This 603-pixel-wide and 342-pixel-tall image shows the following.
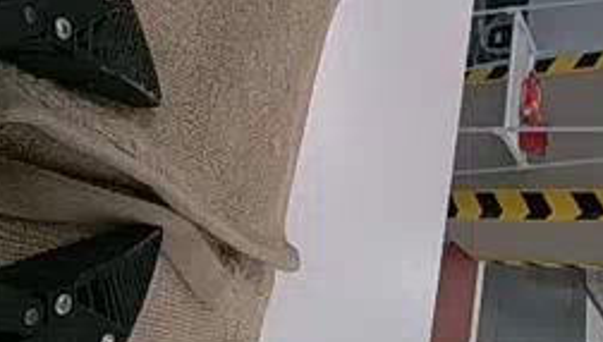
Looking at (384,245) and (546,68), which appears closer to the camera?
(384,245)

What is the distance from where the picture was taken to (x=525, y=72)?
1.931m

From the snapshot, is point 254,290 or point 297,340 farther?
point 297,340

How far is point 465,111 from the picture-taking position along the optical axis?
227.2 centimetres

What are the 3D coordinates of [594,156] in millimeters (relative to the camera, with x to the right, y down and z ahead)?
(1092, -53, 1848)

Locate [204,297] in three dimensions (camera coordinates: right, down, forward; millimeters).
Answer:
(-40, 52, 220)

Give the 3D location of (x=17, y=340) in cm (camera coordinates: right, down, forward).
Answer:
(-7.2, 4.3, 13.8)

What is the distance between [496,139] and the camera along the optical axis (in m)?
2.090

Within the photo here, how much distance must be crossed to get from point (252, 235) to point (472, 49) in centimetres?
242.9

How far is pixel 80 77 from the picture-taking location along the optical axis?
0.168m

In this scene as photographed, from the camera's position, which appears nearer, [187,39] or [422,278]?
[187,39]

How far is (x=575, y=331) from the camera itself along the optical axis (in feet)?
16.684

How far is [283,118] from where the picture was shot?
0.835ft

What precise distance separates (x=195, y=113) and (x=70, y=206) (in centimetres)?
6.5

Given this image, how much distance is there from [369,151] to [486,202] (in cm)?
185.7

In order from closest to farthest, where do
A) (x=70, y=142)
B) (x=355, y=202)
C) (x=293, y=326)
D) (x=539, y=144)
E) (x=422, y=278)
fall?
1. (x=70, y=142)
2. (x=293, y=326)
3. (x=355, y=202)
4. (x=422, y=278)
5. (x=539, y=144)

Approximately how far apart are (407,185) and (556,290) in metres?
4.815

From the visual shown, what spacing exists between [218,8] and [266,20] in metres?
0.027

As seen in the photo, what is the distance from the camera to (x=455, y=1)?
1.617 ft

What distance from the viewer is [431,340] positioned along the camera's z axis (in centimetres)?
235.1

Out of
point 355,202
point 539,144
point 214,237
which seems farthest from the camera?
point 539,144

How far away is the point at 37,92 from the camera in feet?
0.541

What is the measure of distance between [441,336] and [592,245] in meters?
0.797
